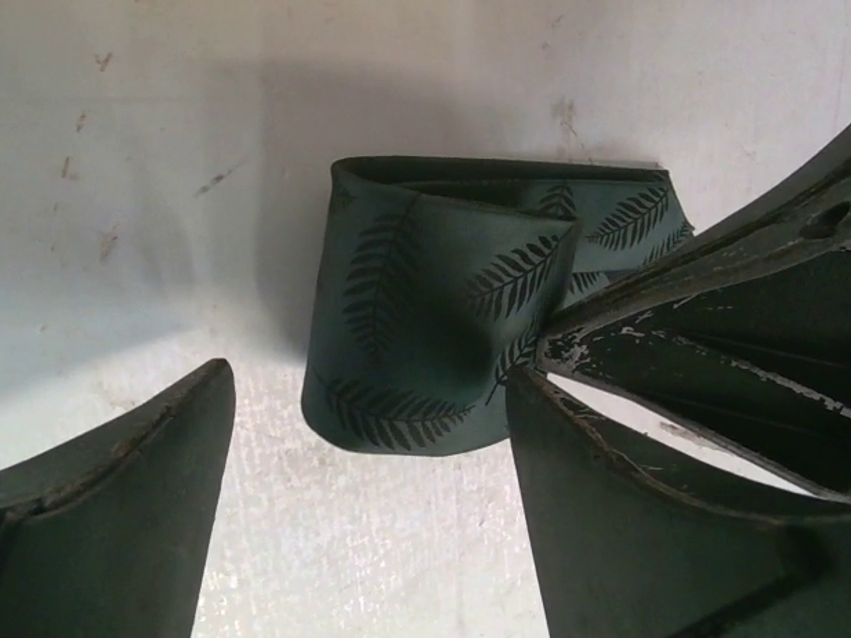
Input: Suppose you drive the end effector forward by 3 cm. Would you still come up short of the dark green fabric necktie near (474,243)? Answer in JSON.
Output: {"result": false}
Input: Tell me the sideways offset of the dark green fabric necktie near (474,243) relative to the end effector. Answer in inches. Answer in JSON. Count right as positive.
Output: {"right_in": 1.0}
